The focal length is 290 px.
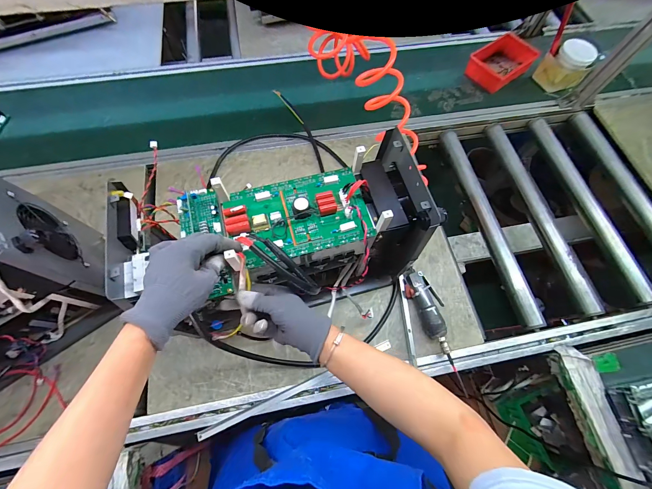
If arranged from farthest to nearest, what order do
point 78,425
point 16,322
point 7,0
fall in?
point 16,322 → point 7,0 → point 78,425

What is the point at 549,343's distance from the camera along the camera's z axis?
0.63m

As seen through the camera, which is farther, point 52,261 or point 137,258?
point 52,261

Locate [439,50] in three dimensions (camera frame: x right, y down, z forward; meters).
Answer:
(0.359, -0.611, 0.906)

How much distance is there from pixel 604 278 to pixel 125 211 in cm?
116.3

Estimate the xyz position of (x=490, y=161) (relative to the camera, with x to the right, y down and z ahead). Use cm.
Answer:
(80.8, -40.6, 140.9)

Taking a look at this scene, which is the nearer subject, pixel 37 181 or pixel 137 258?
pixel 137 258

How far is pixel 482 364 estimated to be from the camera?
0.59 meters

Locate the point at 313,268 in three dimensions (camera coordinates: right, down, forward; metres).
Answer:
(-0.024, 0.043, 0.518)

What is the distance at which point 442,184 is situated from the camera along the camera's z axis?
5.216 ft

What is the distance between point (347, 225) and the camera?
17.09 inches

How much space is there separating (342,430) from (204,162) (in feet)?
2.34

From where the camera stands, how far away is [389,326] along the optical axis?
63.1 centimetres

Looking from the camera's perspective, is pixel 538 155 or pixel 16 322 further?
pixel 538 155

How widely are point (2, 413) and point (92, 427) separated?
548mm

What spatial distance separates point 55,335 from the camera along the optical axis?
1.915ft

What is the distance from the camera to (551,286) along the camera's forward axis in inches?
50.23

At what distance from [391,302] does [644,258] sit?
0.83 metres

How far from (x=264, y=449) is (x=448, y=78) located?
1100 mm

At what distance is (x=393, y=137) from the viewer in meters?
0.47

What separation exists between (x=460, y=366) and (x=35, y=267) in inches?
30.02

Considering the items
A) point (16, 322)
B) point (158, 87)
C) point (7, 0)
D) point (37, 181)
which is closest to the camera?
point (7, 0)

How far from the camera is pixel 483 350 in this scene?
2.007 ft
